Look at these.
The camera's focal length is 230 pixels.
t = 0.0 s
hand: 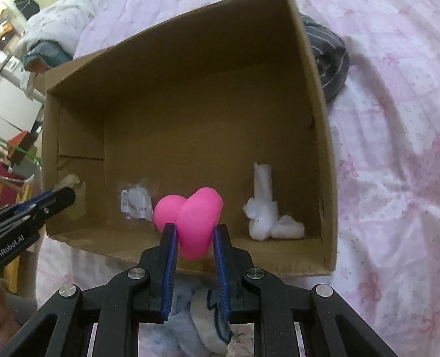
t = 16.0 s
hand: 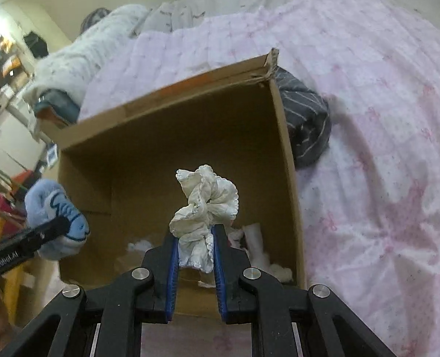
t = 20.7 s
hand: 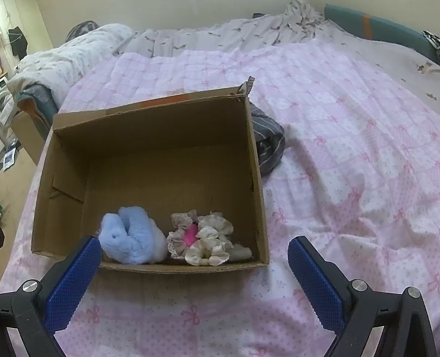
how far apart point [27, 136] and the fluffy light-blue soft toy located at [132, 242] 94.2 cm.
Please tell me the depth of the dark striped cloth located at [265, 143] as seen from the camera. 34.4 cm.
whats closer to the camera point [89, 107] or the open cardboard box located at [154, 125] The open cardboard box located at [154, 125].
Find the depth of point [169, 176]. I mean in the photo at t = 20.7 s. 32.4 cm.
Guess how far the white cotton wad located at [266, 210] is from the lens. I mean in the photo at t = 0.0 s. 18.7 cm.
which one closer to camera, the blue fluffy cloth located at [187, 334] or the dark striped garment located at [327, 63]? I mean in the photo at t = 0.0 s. The blue fluffy cloth.
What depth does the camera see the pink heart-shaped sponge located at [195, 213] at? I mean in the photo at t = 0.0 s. 11.7 cm.
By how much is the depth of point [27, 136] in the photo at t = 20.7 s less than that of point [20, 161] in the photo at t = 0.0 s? 48.3 cm.
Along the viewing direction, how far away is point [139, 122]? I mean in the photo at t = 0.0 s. 26.9 cm.
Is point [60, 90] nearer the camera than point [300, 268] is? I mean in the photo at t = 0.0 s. Nope.
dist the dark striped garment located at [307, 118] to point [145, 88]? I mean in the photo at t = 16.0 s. 47.9 cm.
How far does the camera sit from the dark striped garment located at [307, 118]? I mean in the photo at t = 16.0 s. 25.1 cm.
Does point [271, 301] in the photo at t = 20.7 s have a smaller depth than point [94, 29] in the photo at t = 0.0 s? Yep.
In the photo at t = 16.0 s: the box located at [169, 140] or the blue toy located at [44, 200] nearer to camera The blue toy.
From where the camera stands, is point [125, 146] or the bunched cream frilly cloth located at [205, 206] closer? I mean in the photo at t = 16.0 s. The bunched cream frilly cloth located at [205, 206].
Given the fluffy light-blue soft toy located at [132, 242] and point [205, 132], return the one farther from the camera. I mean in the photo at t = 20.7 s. Point [205, 132].
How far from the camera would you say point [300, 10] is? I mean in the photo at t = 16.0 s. 54.6 cm.
